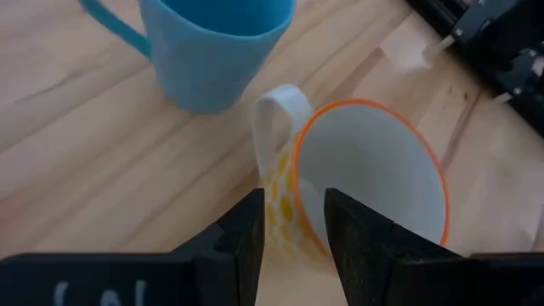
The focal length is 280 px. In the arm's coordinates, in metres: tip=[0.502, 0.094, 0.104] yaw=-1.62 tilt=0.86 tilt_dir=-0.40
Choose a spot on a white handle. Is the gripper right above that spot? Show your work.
White handle: pixel (286, 96)
Where the gripper would land: (296, 205)
Offset right in the picture ~ -0.001 m
Offset up in the picture ~ 0.059 m
Picture right, in the arm's axes = (cos(yaw), sin(yaw)) = (cos(-1.62), sin(-1.62)) = (-0.049, -0.999)
Picture up, in the arm's axes = (-sin(yaw), cos(yaw)) = (0.999, -0.049)
Move = offset right * picture right + offset up * picture up = -0.001 * (-0.049, -0.999) + 0.059 * (0.999, -0.049) = (0.059, -0.002) m
Target = tip + move = (0.502, 0.094) + (0.059, -0.002) = (0.561, 0.092) m
Distance to move = sqrt(0.059**2 + (-0.002)**2) = 0.059 m
Lined up (within 0.02 m)? 0.059 >= 0.02, so no
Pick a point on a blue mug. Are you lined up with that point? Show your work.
Blue mug: pixel (206, 46)
Where the gripper would land: (296, 205)
Offset right in the picture ~ -0.043 m
Offset up in the picture ~ 0.081 m
Picture right, in the arm's axes = (cos(yaw), sin(yaw)) = (cos(-1.62), sin(-1.62)) = (-0.049, -0.999)
Picture up, in the arm's axes = (-sin(yaw), cos(yaw)) = (0.999, -0.049)
Move = offset right * picture right + offset up * picture up = -0.043 * (-0.049, -0.999) + 0.081 * (0.999, -0.049) = (0.083, 0.039) m
Target = tip + move = (0.502, 0.094) + (0.083, 0.039) = (0.585, 0.133) m
Distance to move = sqrt(0.083**2 + 0.039**2) = 0.092 m
Lined up (within 0.02 m)? 0.092 >= 0.02, so no
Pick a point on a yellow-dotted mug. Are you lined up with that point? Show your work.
Yellow-dotted mug: pixel (355, 150)
Where the gripper would land: (296, 205)
Offset right in the picture ~ 0.045 m
Offset up in the picture ~ 0.039 m
Picture right, in the arm's axes = (cos(yaw), sin(yaw)) = (cos(-1.62), sin(-1.62)) = (-0.049, -0.999)
Picture up, in the arm's axes = (-sin(yaw), cos(yaw)) = (0.999, -0.049)
Move = offset right * picture right + offset up * picture up = 0.045 * (-0.049, -0.999) + 0.039 * (0.999, -0.049) = (0.037, -0.047) m
Target = tip + move = (0.502, 0.094) + (0.037, -0.047) = (0.539, 0.047) m
Distance to move = sqrt(0.037**2 + (-0.047)**2) = 0.060 m
Lined up (within 0.02 m)? 0.060 >= 0.02, so no
